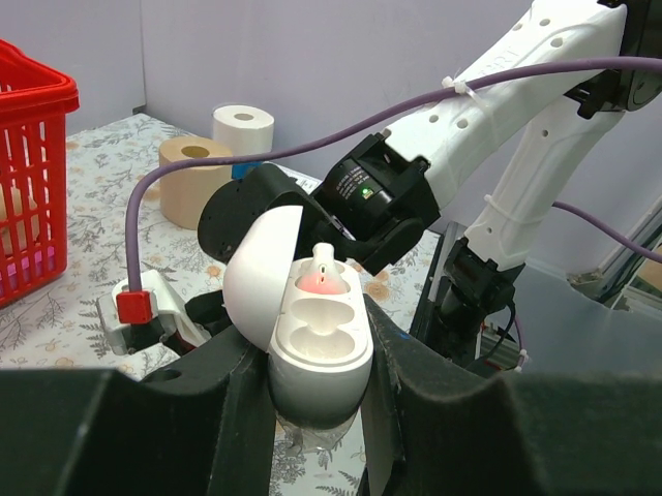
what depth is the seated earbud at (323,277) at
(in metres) The depth is 0.113 m.
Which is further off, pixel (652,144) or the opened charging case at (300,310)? Pixel (652,144).
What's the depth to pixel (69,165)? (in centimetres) Around 68.6 cm.
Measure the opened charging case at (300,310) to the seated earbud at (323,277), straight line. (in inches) About 0.6 in, straight-line.
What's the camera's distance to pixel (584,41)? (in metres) About 0.279 m.
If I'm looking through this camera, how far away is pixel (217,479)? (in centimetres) It's roughly 6.8 cm from the lens.
